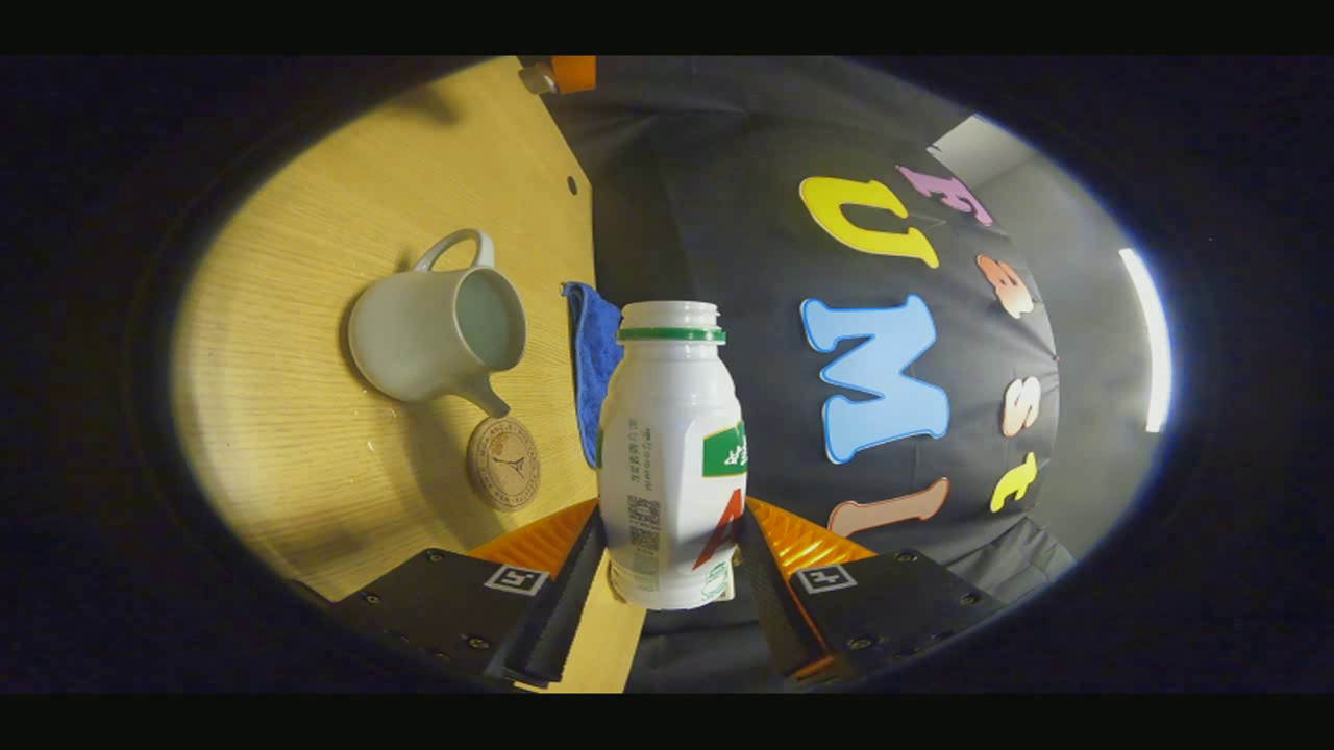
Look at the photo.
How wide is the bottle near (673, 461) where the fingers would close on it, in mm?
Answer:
The span of the bottle near (673, 461) from edge to edge is 52 mm.
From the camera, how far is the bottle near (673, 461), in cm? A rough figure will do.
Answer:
The camera is separated from the bottle near (673, 461) by 11 cm.
